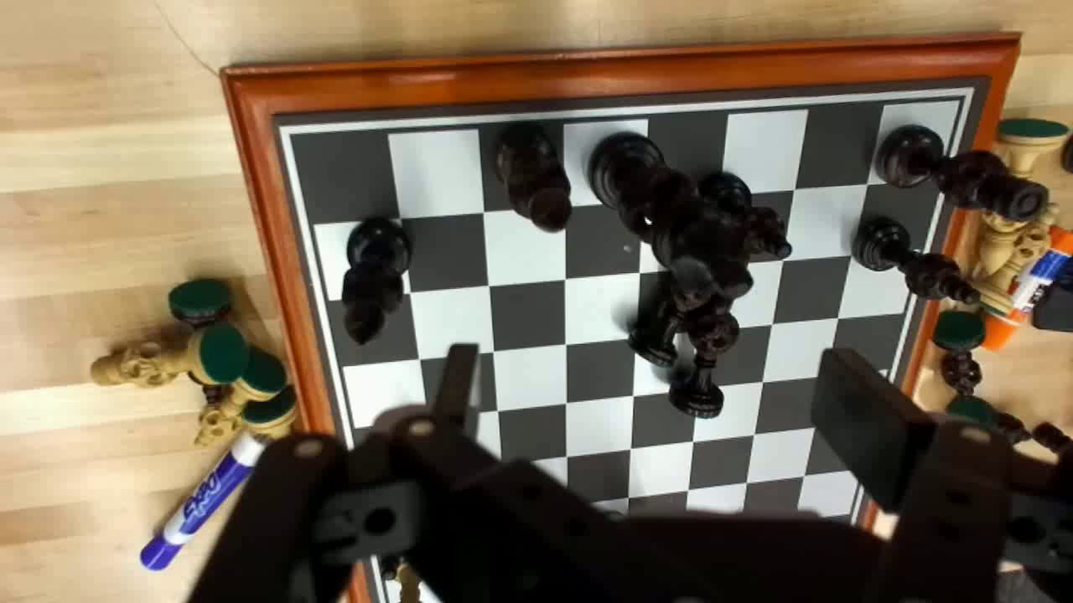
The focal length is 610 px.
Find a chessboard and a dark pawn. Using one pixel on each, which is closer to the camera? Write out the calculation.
Chessboard: at (526, 291), depth ~ 31.8 cm
Dark pawn: at (531, 172), depth ~ 23.5 cm
Compare the depths: 23.5 < 31.8
Closer: dark pawn
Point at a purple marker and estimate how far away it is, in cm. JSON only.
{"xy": [232, 470], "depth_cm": 34.3}
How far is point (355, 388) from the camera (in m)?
0.33
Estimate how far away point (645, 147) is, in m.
0.28
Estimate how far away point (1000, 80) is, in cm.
30.7
